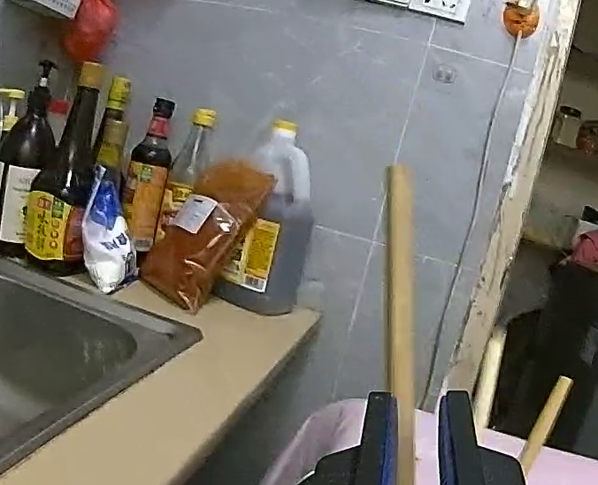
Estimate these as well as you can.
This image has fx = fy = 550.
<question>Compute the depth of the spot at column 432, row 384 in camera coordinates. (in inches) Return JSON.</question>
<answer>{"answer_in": 30.6}</answer>
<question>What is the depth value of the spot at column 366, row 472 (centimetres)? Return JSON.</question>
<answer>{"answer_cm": 9.1}</answer>
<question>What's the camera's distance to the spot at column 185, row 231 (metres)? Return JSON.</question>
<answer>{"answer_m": 0.689}</answer>
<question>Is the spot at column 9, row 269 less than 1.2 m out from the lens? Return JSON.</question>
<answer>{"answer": true}</answer>
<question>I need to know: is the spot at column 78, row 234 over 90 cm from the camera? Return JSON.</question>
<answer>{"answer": false}</answer>
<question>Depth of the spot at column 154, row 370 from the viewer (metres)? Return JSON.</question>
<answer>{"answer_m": 0.471}</answer>
